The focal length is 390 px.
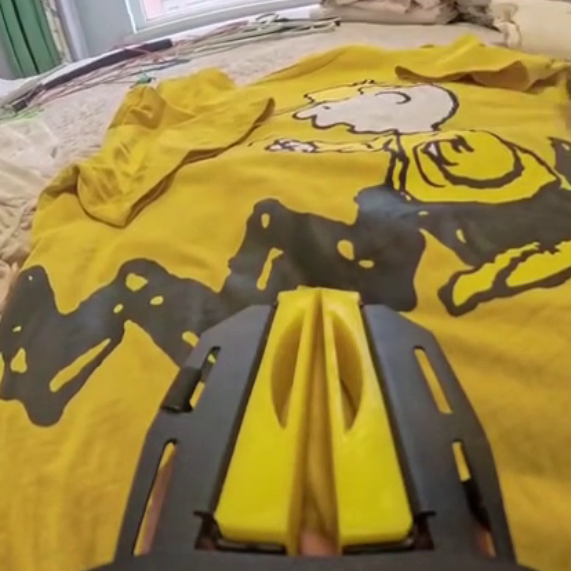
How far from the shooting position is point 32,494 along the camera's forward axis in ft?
0.38

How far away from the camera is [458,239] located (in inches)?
6.82

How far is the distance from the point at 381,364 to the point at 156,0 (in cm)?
282.0

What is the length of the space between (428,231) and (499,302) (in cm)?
5.5

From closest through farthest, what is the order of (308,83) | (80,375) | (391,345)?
(391,345) → (80,375) → (308,83)

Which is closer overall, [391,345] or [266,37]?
[391,345]

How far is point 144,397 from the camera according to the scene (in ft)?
0.46

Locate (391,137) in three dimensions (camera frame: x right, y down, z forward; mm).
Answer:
(78, -113, 274)

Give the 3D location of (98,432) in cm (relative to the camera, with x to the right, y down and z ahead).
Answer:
(-7.0, 5.3, 13.0)

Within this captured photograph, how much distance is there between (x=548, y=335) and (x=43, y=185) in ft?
1.21

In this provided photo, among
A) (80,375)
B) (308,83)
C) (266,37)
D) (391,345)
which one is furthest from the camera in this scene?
(266,37)

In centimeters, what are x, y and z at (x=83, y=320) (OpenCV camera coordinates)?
(-9.8, 1.6, 17.6)

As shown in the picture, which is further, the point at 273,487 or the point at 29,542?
the point at 29,542

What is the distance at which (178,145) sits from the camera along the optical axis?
31.2 centimetres

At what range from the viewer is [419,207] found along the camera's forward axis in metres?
0.20

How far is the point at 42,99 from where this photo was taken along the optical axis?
856 millimetres

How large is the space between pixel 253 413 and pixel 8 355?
0.14 metres

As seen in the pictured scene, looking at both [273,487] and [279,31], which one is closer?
[273,487]

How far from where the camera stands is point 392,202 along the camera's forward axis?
0.21 m

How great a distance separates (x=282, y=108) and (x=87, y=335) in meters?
0.30

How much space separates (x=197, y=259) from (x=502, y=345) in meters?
0.15

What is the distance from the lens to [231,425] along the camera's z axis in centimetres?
7.8

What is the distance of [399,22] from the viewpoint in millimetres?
822
